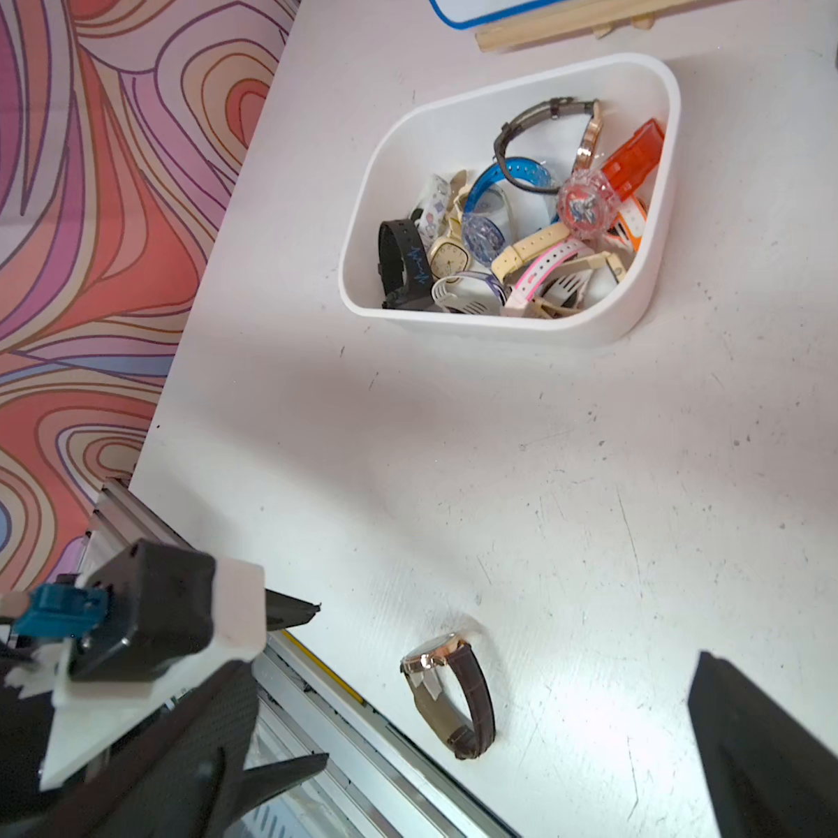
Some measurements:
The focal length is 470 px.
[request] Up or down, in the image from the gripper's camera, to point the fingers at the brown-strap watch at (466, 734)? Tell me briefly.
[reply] Move down in the image.
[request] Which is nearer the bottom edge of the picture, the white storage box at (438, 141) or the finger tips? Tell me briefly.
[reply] The finger tips are closer to the bottom edge than the white storage box at (438, 141).
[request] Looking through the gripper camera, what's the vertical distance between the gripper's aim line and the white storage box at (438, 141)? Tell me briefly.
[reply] 10.5 cm up in the tool frame.
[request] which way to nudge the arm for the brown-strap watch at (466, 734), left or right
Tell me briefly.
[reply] Left.
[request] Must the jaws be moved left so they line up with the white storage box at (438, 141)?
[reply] Yes.
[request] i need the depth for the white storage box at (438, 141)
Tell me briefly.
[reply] I'd estimate 39.2 cm.
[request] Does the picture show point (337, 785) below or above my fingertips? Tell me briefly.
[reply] In the picture, point (337, 785) is below the fingertips.
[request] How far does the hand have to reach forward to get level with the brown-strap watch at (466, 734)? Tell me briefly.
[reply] Around 11.6 cm forward.
